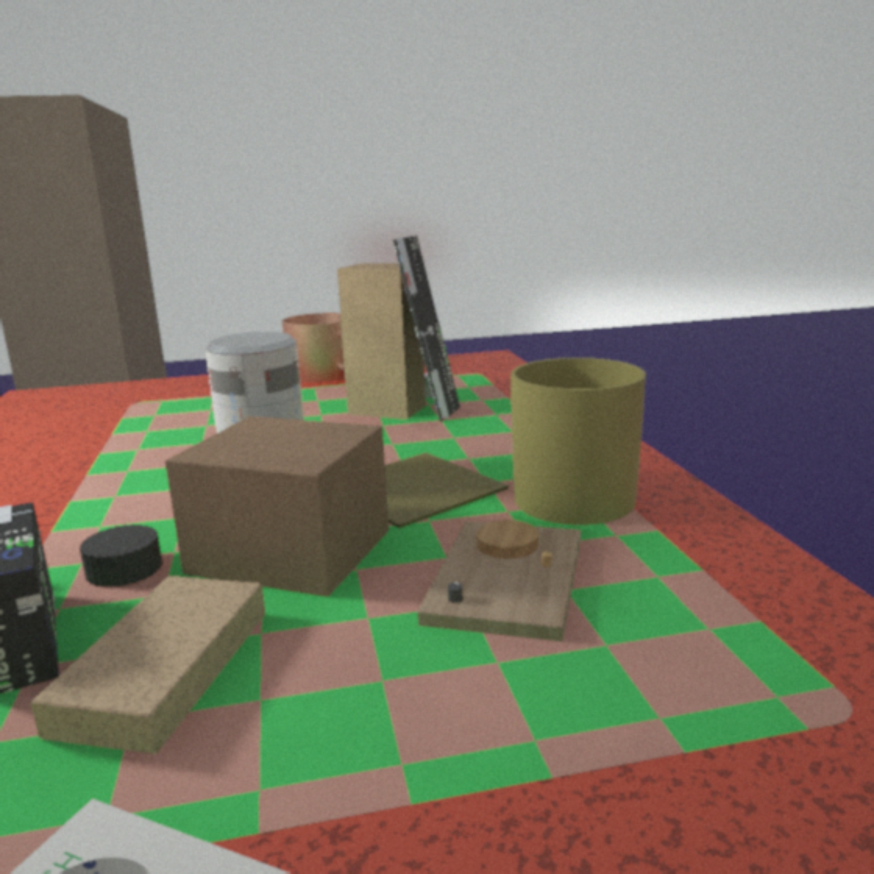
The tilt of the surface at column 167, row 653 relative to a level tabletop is 0 deg.
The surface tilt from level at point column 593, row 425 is 89 deg.
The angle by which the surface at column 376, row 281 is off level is 90 deg.
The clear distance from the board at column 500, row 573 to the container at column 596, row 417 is 1.0 in.
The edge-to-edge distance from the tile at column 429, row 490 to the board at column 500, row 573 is 1.4 in.
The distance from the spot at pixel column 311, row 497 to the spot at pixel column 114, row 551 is 5.4 in.
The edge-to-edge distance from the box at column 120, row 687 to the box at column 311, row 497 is 1.0 in.
